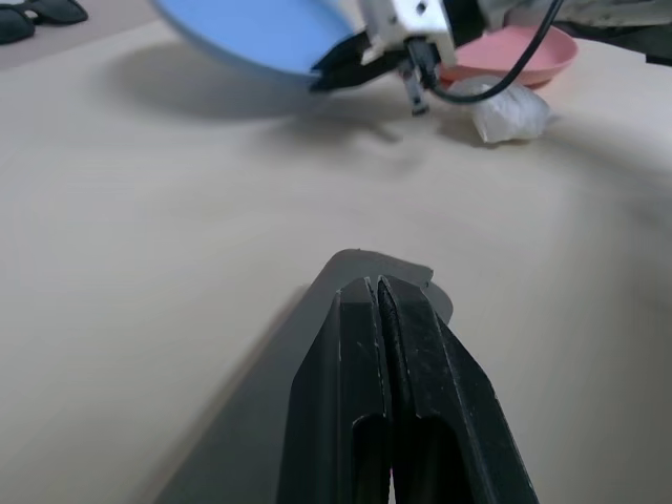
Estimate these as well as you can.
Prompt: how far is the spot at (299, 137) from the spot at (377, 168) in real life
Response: 69 millimeters.

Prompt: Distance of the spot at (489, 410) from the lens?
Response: 60 millimeters.

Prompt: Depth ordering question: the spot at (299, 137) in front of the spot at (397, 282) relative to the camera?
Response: No.

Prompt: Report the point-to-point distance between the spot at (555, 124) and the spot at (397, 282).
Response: 326 millimeters.

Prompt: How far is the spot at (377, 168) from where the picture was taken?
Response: 290 millimeters.

